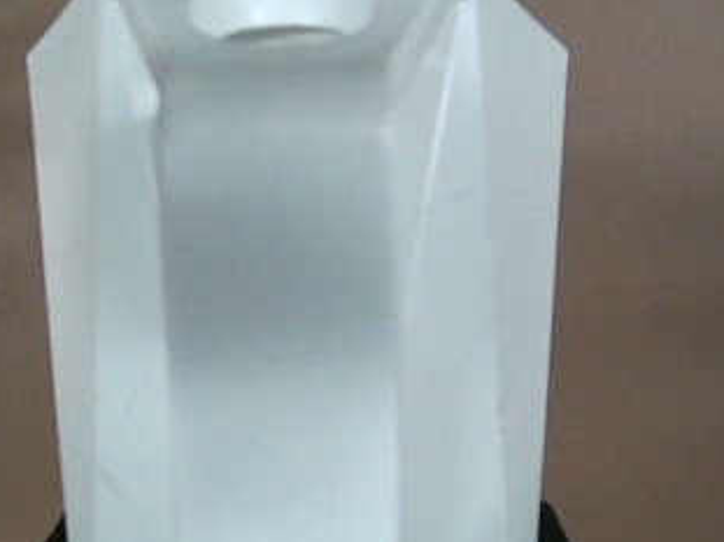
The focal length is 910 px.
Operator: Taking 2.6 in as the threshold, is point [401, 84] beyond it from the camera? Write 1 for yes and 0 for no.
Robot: 1
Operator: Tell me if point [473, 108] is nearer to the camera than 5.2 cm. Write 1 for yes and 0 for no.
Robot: 0
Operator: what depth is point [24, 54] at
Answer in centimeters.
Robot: 45.9 cm.
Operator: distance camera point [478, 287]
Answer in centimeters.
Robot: 10.4 cm or so.
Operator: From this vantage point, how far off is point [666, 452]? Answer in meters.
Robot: Around 0.512 m.
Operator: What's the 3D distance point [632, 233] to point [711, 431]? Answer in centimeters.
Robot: Approximately 12.3 cm.
